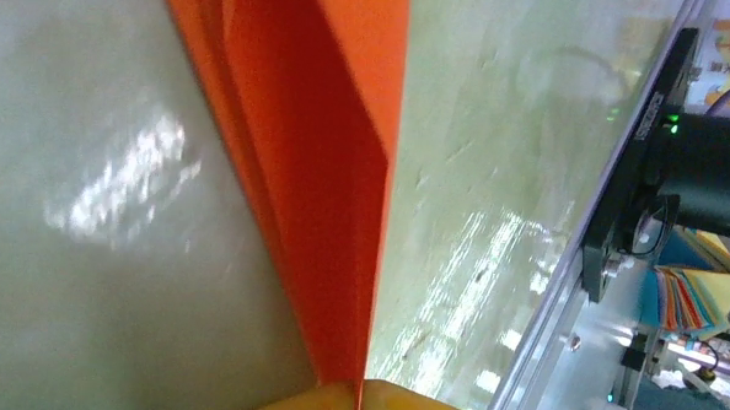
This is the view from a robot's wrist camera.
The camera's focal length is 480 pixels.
gripper tip distance to the thin bright orange paper sheet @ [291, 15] ... 3 inches
